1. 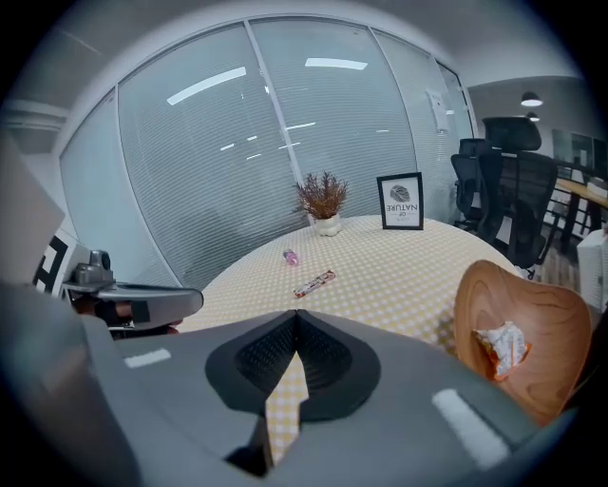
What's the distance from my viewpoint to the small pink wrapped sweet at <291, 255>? around 49.0 cm
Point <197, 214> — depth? around 77.1 cm
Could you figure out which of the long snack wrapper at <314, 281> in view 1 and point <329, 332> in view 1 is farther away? the long snack wrapper at <314, 281> in view 1
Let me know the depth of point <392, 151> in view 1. around 90.4 cm
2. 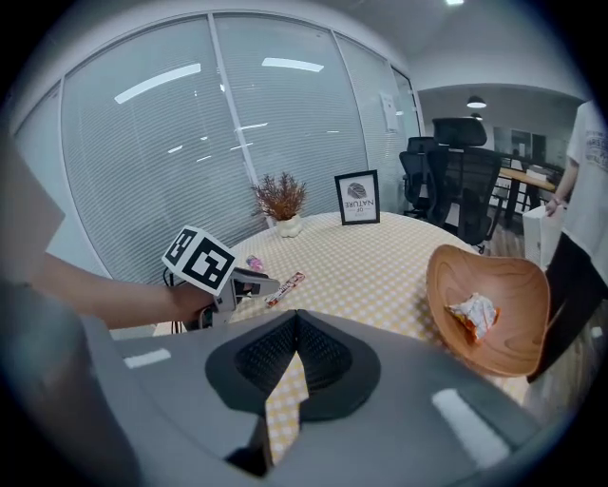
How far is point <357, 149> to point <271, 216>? around 108.2 cm
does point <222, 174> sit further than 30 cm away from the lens yes
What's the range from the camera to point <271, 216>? around 58.4 cm
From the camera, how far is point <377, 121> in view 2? around 114.5 cm
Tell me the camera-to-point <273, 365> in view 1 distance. around 6.9 cm
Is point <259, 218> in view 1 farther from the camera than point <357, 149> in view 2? no
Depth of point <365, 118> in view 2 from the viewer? around 105.1 cm
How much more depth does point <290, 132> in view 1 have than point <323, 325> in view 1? around 66.0 cm
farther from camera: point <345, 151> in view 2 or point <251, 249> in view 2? point <345, 151> in view 2
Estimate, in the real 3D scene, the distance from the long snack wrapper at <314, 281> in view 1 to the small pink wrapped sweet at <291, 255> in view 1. around 15.6 cm
